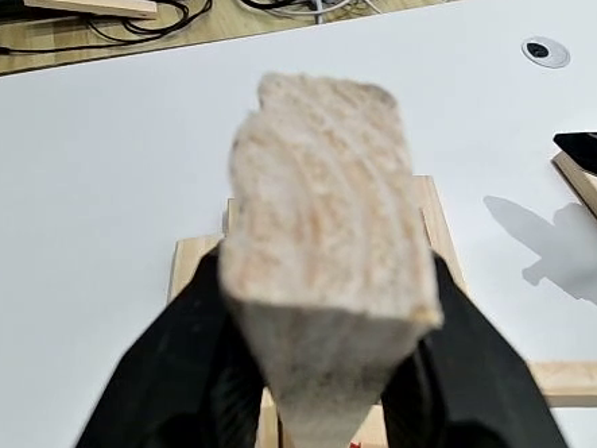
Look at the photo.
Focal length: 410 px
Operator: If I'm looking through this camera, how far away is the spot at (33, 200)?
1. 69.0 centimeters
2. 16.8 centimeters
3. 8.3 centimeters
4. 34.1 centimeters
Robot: 4
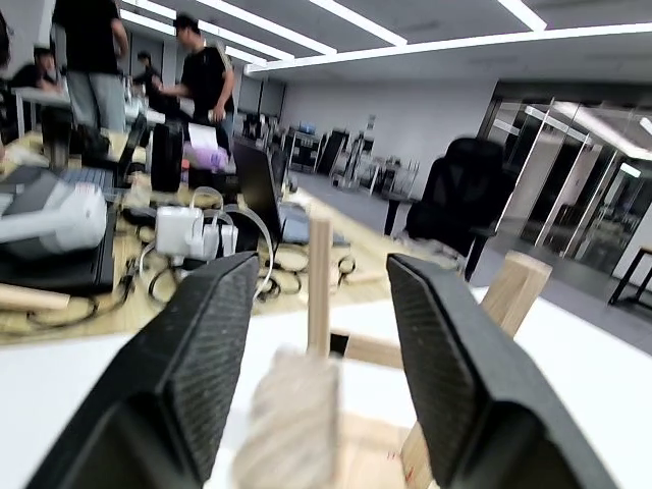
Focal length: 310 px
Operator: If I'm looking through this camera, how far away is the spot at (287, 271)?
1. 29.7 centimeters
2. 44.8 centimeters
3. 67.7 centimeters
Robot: 3
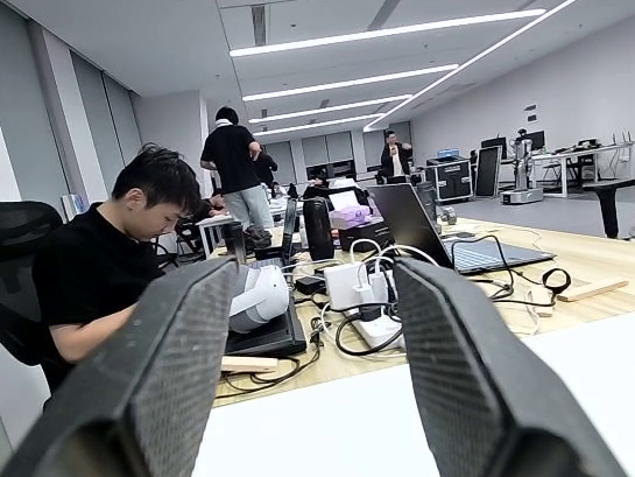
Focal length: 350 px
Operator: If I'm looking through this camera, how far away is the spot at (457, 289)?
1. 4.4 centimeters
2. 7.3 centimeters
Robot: 2
